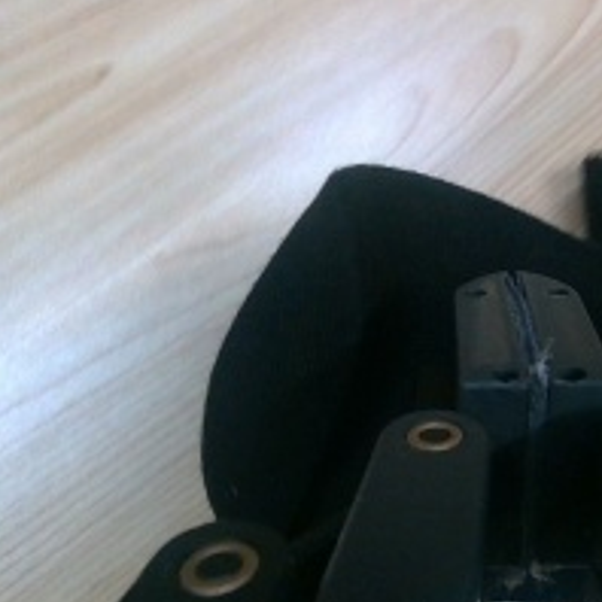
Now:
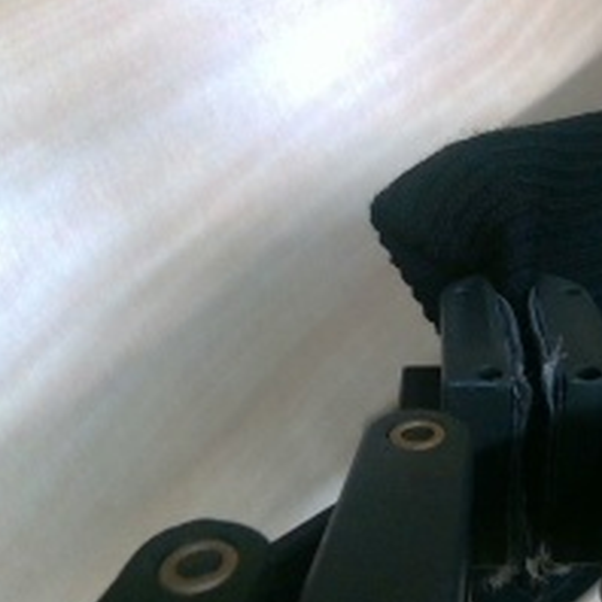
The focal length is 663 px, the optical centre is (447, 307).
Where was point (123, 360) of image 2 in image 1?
out of view
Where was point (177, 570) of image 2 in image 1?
on the gripper
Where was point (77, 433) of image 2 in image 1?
out of view
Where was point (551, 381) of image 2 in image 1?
on the gripper
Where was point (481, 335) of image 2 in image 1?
on the gripper
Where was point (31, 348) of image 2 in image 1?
out of view
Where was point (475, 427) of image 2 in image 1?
on the gripper
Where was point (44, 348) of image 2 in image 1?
out of view
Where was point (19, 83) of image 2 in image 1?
out of view
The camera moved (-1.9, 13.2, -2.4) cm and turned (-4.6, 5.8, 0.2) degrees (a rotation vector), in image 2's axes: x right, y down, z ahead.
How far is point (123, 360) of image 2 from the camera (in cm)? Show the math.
Same point in image 1: out of view, so can't triangulate
Estimated depth ≈ 16.1 cm
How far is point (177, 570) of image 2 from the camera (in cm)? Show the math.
Same point in image 1: it moves with the camera, so can't triangulate
Estimated depth ≈ 5.6 cm
